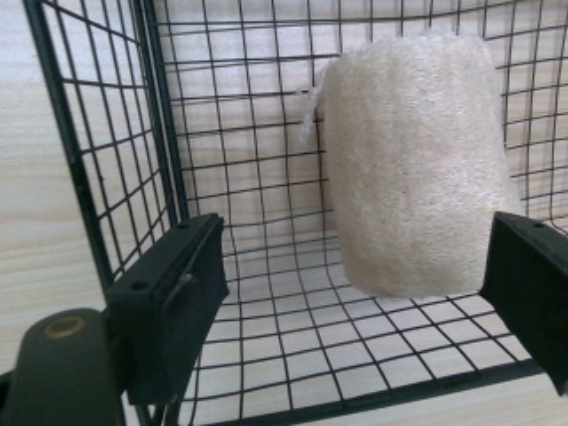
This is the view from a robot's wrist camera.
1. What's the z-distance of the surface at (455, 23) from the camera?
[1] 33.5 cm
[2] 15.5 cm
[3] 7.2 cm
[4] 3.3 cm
2
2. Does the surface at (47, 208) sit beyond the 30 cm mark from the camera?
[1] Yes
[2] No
2
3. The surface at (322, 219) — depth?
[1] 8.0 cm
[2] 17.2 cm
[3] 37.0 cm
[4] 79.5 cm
2
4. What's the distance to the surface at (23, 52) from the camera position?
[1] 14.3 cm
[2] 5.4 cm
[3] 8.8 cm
1
